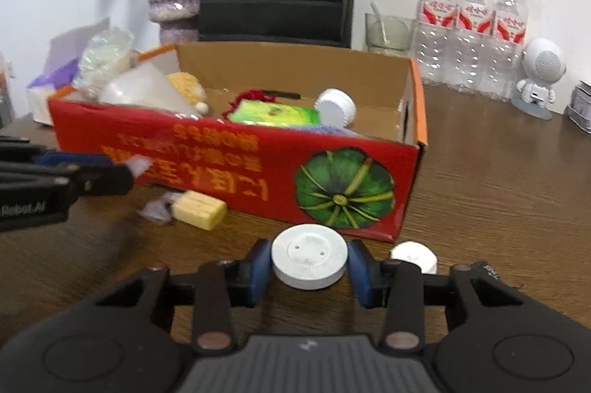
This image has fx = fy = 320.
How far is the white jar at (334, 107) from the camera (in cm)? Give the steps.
Real span ~ 4.3 cm
Edges: (314, 104), (356, 112)
Span in the image = sqrt((356 - 314)**2 + (112 - 104)**2) = 43 px
Depth = focal length * real span / span in the image = 320 * 4.3 / 43 = 32.0 cm
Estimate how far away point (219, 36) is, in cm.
50.6
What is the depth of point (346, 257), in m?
0.135
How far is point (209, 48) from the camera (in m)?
0.401
